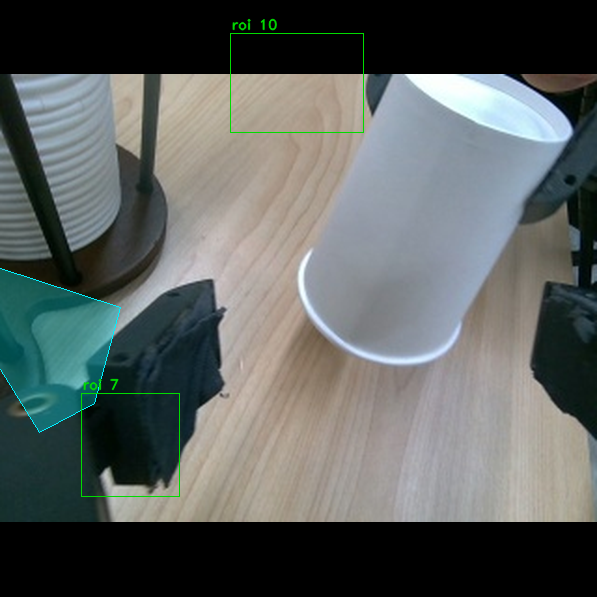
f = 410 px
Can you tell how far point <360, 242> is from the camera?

13.8 cm.

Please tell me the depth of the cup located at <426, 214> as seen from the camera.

11.9 cm.

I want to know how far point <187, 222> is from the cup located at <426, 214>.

15.1 cm.

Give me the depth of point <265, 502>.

16.6 cm.

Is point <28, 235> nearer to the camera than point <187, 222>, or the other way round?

Point <28, 235>.

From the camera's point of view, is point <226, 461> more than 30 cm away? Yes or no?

No.

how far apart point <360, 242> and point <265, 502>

11.2 cm.

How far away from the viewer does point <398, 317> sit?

14.4 cm.

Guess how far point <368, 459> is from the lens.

18.7 cm.

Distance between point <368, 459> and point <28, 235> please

17.2 cm.

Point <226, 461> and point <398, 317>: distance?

9.3 cm.

